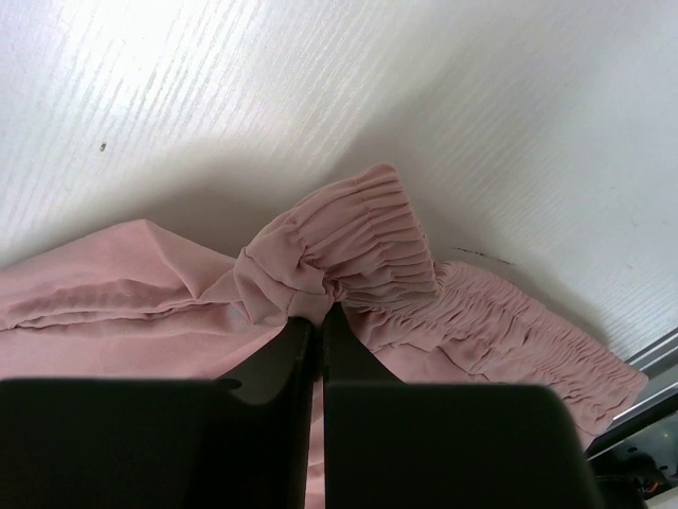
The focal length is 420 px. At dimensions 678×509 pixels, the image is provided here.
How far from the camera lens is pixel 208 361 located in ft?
0.64

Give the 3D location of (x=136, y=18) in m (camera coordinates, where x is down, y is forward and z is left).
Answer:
(-0.086, 0.145, 0.072)

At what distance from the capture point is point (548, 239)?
201mm

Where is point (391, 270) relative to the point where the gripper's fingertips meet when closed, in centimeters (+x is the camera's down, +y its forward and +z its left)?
(-1.3, 0.2, -2.5)

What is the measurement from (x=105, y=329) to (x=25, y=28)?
12.5 centimetres

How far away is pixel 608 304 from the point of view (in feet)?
0.74

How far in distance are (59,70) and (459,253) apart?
184mm

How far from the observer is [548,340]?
0.21 meters

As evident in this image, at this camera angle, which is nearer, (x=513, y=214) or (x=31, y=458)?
(x=31, y=458)

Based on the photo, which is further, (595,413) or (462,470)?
(595,413)

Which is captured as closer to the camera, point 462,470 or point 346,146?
point 462,470

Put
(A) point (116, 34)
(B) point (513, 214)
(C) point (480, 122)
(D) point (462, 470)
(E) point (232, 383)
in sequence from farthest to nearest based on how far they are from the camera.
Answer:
(B) point (513, 214) > (C) point (480, 122) > (A) point (116, 34) > (E) point (232, 383) > (D) point (462, 470)

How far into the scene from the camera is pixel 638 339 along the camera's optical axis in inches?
9.42

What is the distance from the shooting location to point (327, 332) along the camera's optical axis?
0.361ft

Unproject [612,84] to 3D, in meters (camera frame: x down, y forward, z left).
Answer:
(-0.070, 0.162, -0.108)

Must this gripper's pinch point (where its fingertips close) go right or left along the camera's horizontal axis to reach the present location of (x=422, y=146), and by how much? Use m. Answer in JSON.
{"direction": "right", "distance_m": 0.041}

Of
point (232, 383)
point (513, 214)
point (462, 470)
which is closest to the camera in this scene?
point (462, 470)

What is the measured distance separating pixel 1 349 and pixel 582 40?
0.30 meters

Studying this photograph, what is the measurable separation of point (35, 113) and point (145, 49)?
54mm

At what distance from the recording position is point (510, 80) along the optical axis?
0.526 feet

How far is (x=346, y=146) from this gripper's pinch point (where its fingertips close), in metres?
0.07

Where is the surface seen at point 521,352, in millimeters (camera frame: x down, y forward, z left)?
(47, 214, -95)

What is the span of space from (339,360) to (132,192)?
138 mm

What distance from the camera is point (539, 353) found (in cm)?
21.6

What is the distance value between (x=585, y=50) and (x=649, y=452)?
0.29 metres

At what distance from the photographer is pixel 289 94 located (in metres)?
0.16

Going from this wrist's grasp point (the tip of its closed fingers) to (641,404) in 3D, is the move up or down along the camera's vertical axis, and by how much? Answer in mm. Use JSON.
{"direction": "down", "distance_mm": 80}
